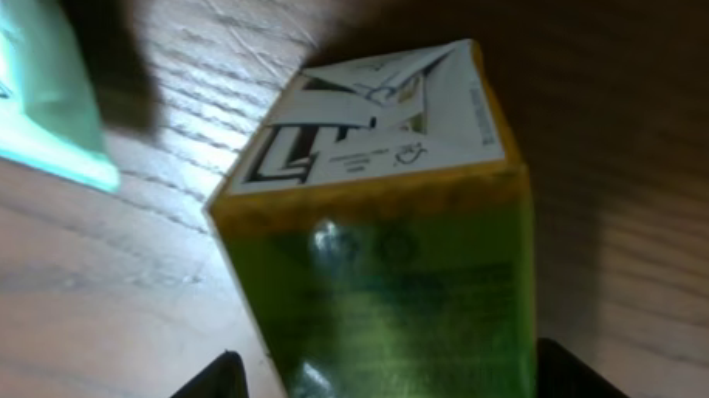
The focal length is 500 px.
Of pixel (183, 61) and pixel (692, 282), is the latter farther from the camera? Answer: Yes
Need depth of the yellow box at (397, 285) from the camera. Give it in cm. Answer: 6.3 centimeters
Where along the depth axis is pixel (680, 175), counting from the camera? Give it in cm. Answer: 11.3 centimeters
